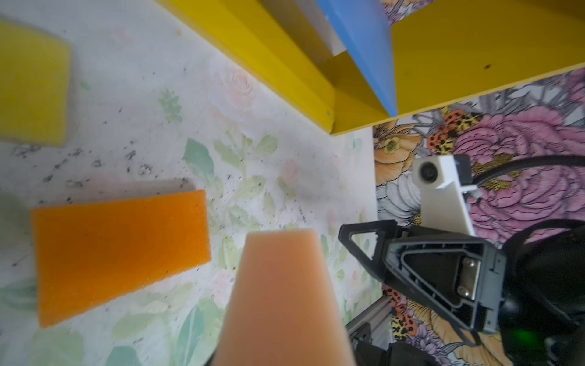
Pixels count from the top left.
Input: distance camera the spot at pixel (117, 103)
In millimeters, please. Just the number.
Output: 182
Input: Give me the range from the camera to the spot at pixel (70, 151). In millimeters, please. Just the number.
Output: 157
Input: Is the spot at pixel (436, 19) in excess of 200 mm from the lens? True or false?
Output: True.
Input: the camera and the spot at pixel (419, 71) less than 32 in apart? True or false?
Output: True.
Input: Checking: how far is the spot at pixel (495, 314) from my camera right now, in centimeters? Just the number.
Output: 16.0
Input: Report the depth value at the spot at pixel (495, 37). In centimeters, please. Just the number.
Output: 31.4
